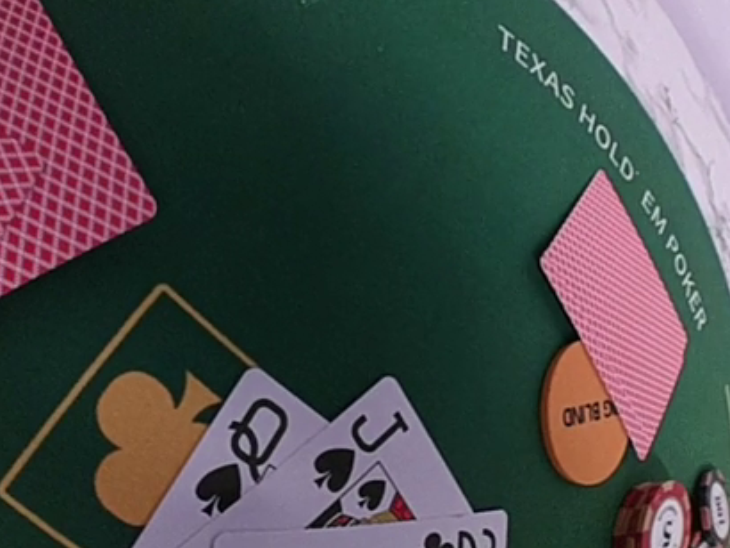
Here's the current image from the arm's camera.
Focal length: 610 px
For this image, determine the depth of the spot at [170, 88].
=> 13.3 centimeters
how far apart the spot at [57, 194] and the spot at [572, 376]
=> 15.7 centimeters
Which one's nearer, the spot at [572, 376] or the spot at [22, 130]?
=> The spot at [22, 130]
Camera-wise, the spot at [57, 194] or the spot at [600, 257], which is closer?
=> The spot at [57, 194]
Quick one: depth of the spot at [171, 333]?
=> 12.3 centimeters
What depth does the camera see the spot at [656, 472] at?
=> 21.6 centimeters
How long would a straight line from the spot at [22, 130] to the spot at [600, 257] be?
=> 18.9 centimeters
